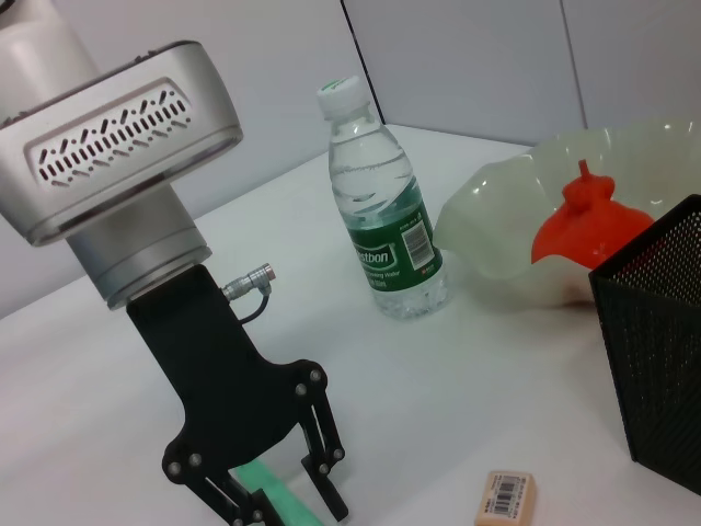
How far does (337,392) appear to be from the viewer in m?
0.45

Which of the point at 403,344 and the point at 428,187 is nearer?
the point at 403,344

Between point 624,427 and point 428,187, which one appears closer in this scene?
point 624,427

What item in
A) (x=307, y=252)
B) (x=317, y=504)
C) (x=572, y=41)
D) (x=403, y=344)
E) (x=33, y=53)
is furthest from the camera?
(x=307, y=252)

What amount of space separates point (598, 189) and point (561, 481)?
7.40 inches

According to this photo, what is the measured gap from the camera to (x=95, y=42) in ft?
2.59

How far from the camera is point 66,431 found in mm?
531

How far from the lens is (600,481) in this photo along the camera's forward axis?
318 millimetres

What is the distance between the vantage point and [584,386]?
37.6 centimetres

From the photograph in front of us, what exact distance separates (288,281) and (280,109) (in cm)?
36.1

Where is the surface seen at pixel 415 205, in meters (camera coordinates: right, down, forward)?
(0.040, -0.041, 0.462)

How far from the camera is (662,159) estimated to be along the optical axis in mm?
502

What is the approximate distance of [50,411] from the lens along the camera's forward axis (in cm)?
56.7

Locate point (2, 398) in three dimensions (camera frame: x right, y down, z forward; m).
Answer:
(-0.330, 0.124, 0.623)

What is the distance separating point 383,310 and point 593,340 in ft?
0.52

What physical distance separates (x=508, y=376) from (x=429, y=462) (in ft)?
0.25

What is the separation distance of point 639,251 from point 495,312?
0.610ft

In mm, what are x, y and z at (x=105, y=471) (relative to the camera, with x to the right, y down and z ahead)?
(-175, 144, 465)

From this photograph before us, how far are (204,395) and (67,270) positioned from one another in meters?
0.64

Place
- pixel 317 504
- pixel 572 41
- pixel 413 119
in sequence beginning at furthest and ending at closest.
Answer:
1. pixel 413 119
2. pixel 572 41
3. pixel 317 504

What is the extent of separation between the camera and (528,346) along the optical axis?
42.2cm

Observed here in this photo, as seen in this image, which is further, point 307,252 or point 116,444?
point 307,252

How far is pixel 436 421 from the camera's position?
0.39m
